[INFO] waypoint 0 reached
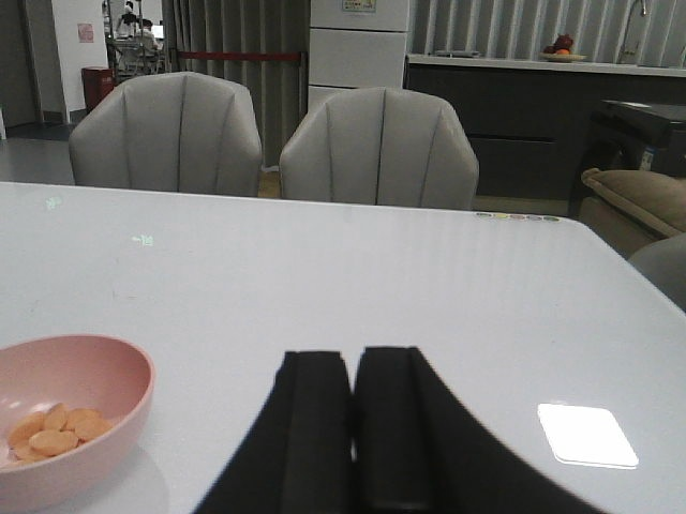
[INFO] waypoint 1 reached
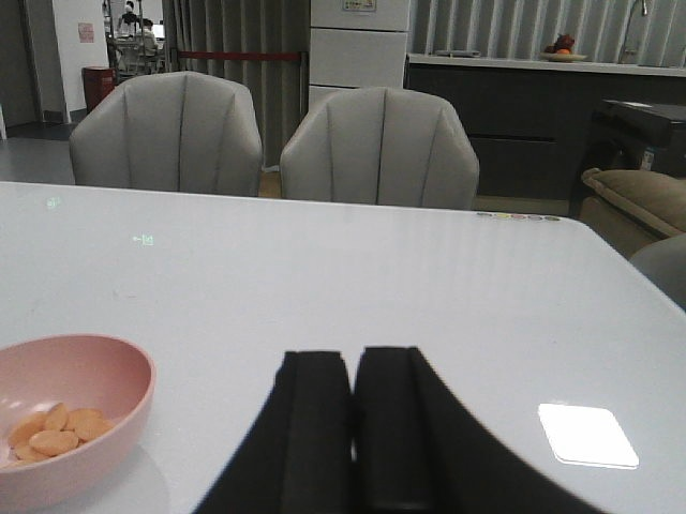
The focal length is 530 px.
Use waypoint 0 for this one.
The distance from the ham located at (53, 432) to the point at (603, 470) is 0.37m.
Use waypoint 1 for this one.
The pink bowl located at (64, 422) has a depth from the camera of 0.36m.
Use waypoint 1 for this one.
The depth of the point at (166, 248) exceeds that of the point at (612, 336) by 0.15m.
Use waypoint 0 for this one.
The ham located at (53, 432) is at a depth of 0.35m.
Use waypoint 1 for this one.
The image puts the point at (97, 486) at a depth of 0.33m.
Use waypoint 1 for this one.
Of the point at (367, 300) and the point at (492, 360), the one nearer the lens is the point at (492, 360).
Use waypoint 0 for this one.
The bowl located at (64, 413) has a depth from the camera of 0.37m.
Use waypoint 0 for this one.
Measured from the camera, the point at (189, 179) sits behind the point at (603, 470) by 1.02m.
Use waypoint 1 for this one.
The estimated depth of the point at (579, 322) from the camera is 0.56m.
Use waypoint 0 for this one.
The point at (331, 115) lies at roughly 1.30m from the camera.
